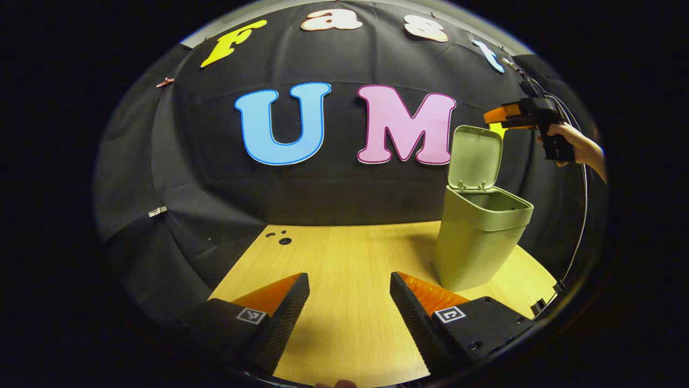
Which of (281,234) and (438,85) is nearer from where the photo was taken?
(438,85)

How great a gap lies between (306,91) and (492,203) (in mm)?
686

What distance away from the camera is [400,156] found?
21.00 inches

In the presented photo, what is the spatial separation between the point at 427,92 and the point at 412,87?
0.188 feet

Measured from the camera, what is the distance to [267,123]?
17.44 inches

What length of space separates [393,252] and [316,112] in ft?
1.874

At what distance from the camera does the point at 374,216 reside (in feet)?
2.223

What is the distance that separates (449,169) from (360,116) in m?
0.308

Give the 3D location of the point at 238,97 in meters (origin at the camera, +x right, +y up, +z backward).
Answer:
(-0.354, 0.384, -0.389)

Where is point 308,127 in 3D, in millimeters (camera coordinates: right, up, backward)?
(-111, 242, -463)

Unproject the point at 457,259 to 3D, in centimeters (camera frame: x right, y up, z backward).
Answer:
(26.5, -16.1, -32.7)

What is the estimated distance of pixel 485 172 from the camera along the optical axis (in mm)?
387

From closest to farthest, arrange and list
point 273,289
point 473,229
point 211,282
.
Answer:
point 273,289
point 473,229
point 211,282

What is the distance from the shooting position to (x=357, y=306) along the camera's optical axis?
0.351 m

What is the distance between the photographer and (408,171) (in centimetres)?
57.4

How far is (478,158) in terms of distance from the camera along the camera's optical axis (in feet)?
1.220

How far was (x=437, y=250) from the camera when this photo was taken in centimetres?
43.9

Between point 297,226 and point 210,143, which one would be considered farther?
point 297,226

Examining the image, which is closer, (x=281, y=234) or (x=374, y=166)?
(x=374, y=166)

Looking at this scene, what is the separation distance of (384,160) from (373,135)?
0.103 meters

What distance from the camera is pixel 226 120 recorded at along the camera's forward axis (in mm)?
422

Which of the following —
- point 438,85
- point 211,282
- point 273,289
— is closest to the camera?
point 273,289

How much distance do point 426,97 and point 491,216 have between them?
45.6 cm
